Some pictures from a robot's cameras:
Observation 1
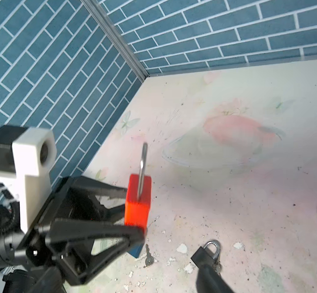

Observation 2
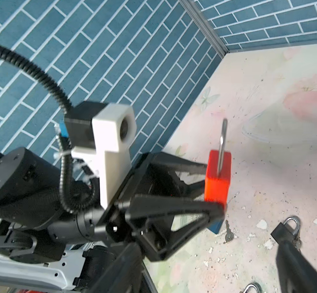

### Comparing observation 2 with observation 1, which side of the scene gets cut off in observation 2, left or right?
Right.

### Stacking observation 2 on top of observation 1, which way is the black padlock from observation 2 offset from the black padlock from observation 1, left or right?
Right.

